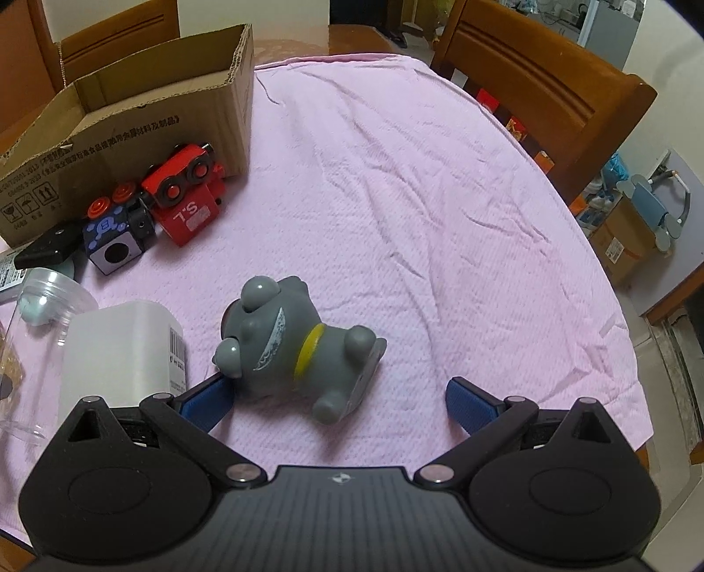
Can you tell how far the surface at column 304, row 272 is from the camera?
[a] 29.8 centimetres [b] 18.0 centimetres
[b]
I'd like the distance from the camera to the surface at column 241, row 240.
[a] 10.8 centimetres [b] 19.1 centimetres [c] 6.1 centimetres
[b]
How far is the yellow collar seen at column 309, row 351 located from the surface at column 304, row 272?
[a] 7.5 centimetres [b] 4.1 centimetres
[a]
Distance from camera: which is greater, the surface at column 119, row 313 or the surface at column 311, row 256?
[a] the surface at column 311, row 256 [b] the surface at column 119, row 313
[a]
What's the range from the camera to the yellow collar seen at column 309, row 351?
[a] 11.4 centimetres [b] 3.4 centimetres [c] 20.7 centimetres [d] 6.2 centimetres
[a]
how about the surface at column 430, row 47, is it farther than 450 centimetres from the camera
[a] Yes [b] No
[b]
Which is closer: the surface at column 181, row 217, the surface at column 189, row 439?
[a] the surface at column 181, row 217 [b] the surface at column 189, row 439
[b]
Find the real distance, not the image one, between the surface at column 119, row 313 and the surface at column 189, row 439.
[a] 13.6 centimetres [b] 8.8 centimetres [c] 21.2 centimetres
[b]
